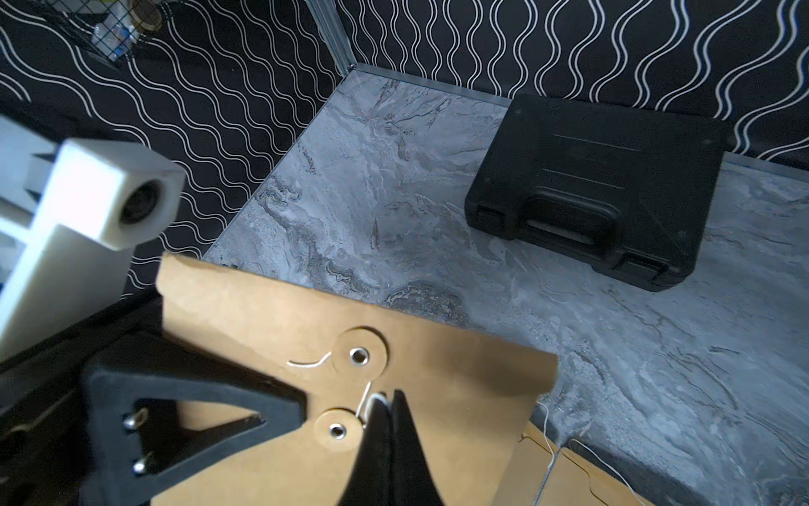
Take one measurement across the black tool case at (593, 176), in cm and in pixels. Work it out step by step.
Physical span ≈ 19.0 cm
Opposite edges: (573, 257), (612, 105)
Span in the image = sqrt((612 - 573)^2 + (257 - 105)^2) = 157 px
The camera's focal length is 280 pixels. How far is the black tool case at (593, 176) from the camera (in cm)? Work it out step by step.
Distance = focal length * physical span / span in the image = 280 * 19.0 / 157 = 33.9 cm
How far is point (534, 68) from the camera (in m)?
0.449
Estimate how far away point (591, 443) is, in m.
0.291
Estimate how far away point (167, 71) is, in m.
0.456
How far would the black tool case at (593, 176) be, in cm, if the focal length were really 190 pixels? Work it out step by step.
Distance = focal length * physical span / span in the image = 190 * 19.0 / 157 = 23.0 cm
